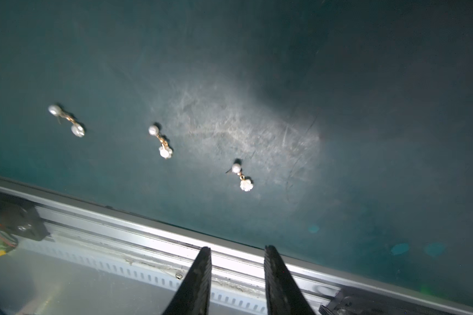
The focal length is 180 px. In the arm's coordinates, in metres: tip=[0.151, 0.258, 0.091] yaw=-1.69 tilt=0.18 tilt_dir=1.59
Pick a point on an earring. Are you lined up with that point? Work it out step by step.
Earring: pixel (55, 109)
Where the gripper would land: (248, 169)
Offset right in the picture ~ -0.179 m
Offset up in the picture ~ 0.043 m
Picture right, in the arm's axes = (cos(yaw), sin(yaw)) = (cos(-1.69), sin(-1.69)) = (-0.119, -0.993)
Picture up, in the arm's axes = (-sin(yaw), cos(yaw)) = (0.993, -0.119)
Move = offset right * picture right + offset up * picture up = -0.179 * (-0.119, -0.993) + 0.043 * (0.993, -0.119) = (0.064, 0.173) m
Goal = tip + move = (0.151, 0.258) + (0.064, 0.173) = (0.215, 0.431) m
Distance to move = sqrt(0.064**2 + 0.173**2) = 0.184 m
Lined up (within 0.02 m)? 0.184 >= 0.02, so no
